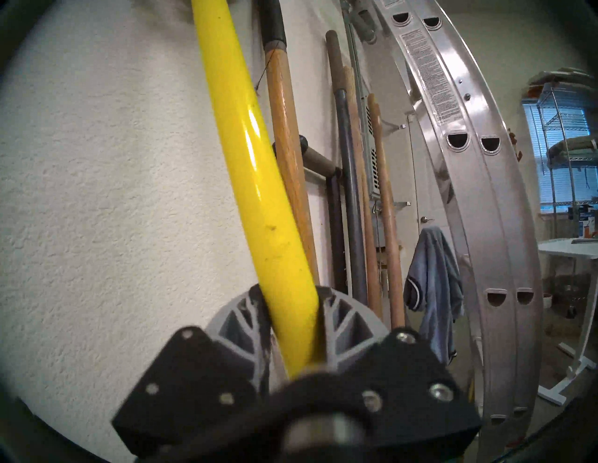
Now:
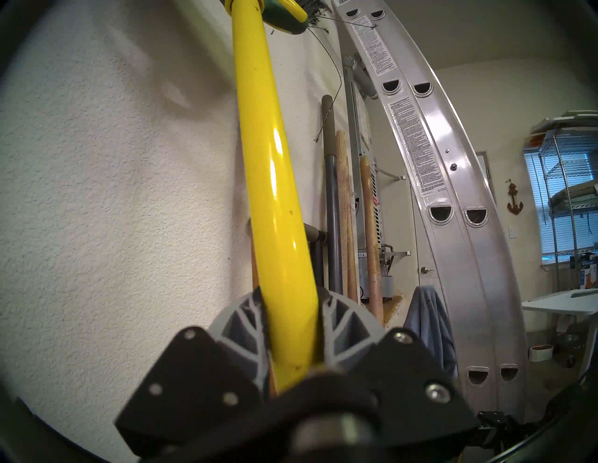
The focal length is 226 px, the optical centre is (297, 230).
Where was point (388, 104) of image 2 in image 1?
[399, 35]
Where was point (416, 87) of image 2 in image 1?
[425, 20]
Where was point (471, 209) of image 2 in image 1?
[485, 138]
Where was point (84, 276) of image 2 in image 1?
[113, 194]
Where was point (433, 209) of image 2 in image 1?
[450, 136]
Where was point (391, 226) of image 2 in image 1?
[391, 178]
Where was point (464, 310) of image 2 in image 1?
[481, 236]
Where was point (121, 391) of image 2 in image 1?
[160, 323]
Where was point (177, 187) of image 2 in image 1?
[199, 107]
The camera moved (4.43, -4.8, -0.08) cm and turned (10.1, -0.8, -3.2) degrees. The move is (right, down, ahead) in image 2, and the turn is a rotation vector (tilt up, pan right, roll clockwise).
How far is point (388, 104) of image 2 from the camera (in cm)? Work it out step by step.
In image 1: (399, 35)
Lens distortion: too large to triangulate
Depth ~ 46.4 cm
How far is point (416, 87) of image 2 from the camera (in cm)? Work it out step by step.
In image 1: (425, 20)
Lens distortion: too large to triangulate
Depth ~ 44.5 cm
